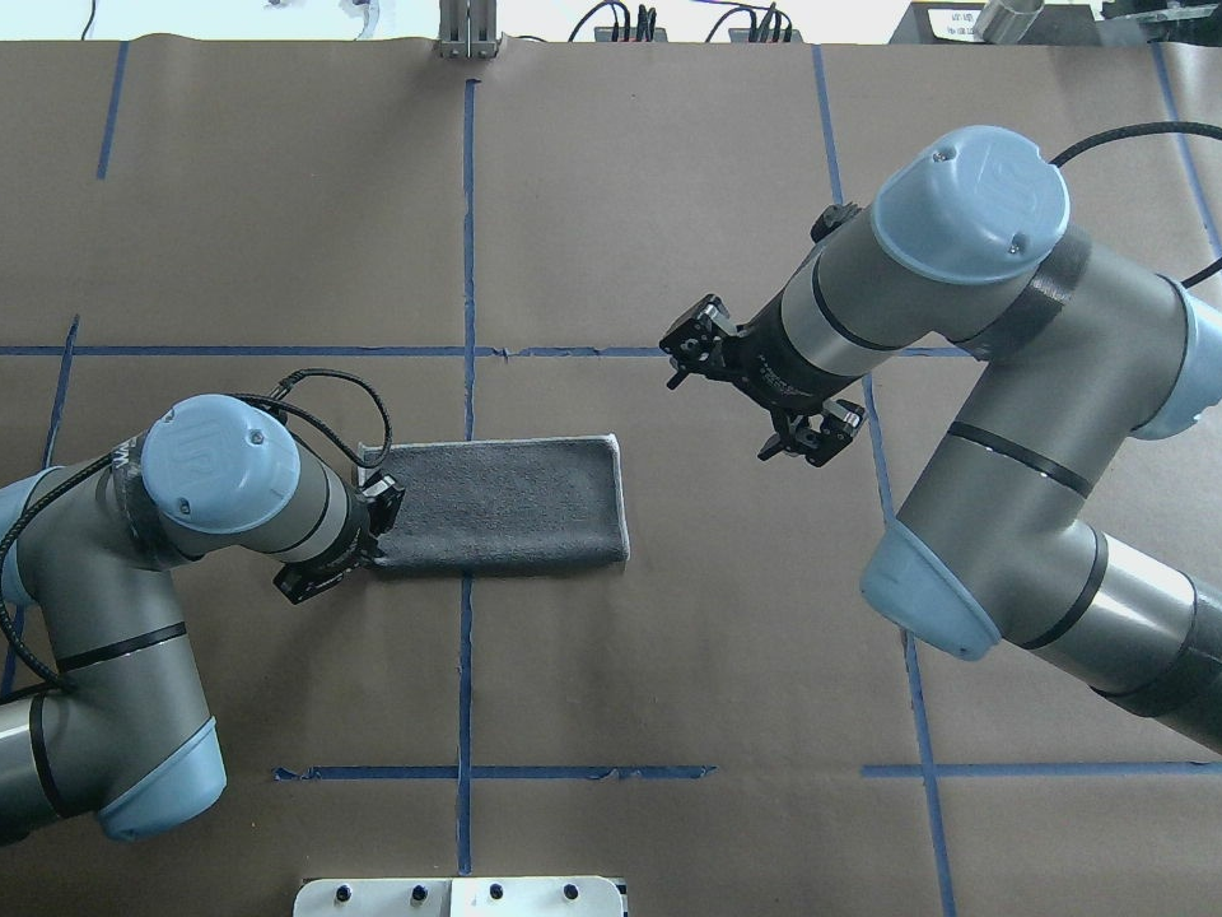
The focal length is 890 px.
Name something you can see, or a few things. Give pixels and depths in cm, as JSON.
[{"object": "aluminium frame post", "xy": [467, 29], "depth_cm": 99.2}, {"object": "small metal cup", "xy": [1001, 22], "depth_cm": 107.9}]
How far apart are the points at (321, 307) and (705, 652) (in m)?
0.507
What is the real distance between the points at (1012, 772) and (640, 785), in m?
0.319
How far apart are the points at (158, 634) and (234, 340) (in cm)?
44.2
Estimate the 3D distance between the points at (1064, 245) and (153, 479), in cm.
48.0
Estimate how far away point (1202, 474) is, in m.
0.858
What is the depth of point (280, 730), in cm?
76.6
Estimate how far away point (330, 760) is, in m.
0.759
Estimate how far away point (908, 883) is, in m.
0.728
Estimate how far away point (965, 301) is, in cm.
44.4
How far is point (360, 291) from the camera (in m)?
0.923
